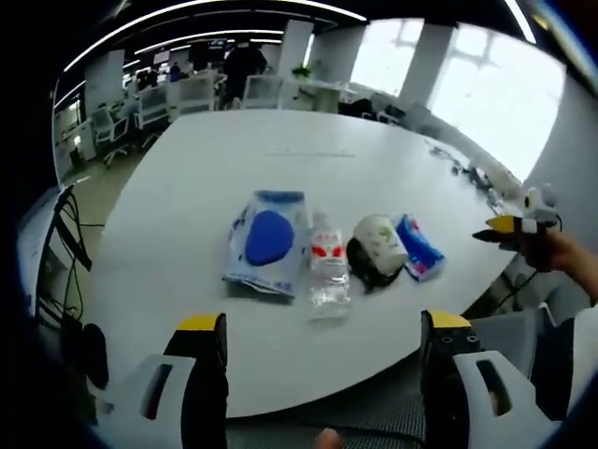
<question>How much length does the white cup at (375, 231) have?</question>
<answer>The estimated length of the white cup at (375, 231) is 0.097 m.</answer>
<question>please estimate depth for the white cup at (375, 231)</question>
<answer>The distance between the lens and the white cup at (375, 231) is 0.297 m.</answer>
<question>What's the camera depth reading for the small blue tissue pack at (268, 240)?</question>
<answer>From where the picture was taken, the small blue tissue pack at (268, 240) is about 0.312 m away.</answer>
